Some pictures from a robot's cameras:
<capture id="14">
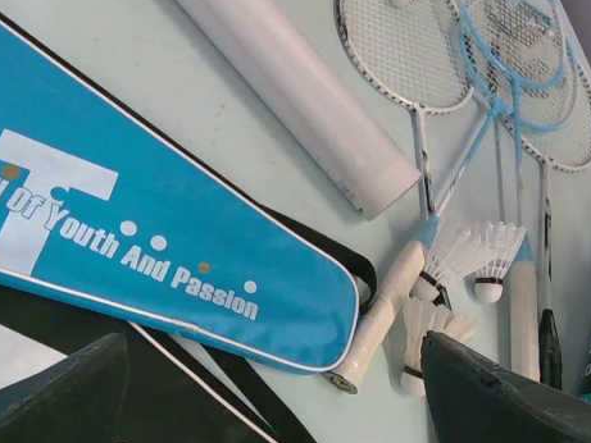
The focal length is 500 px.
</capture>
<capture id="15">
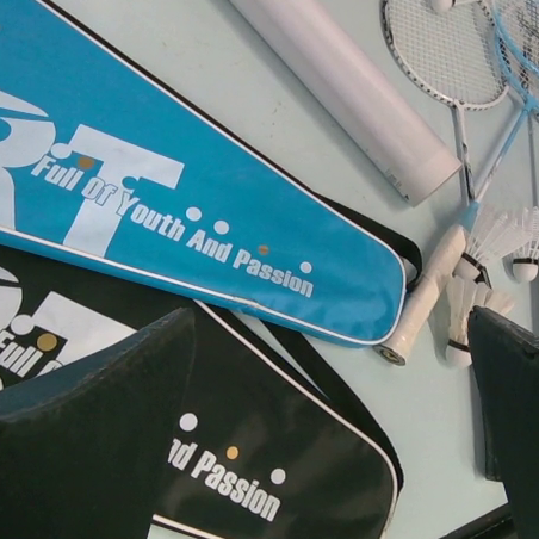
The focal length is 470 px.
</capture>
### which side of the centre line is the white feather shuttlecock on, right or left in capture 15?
right

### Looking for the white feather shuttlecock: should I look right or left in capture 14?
right

